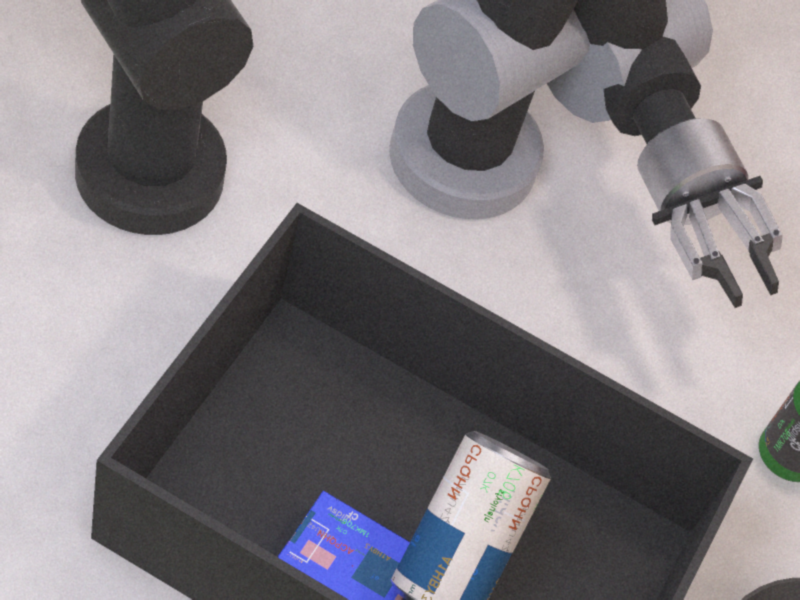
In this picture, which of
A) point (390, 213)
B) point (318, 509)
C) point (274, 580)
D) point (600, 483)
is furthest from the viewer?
point (390, 213)

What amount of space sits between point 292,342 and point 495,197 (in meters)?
0.21

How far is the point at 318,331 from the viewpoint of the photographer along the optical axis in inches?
54.66

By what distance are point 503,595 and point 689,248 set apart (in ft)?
0.96

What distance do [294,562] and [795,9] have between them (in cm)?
78.2

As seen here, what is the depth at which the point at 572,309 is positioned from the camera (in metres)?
1.45

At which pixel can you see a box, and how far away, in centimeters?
[346, 551], 125.7 centimeters

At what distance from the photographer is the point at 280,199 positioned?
145.6 centimetres

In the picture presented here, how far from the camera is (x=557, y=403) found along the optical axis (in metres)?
1.31

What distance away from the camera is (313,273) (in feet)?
4.43

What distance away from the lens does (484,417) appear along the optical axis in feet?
4.50

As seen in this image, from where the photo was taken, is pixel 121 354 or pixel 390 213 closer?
pixel 121 354

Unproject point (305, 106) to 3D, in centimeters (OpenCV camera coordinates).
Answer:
(-8.1, -16.6, 151.4)

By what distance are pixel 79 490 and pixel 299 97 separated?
1.373 ft

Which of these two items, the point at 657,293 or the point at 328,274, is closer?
the point at 328,274

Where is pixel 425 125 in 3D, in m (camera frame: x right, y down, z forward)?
(0.021, -0.146, 1.481)

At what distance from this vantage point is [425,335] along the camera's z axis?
1.34 metres

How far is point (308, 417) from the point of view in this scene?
1.34 m
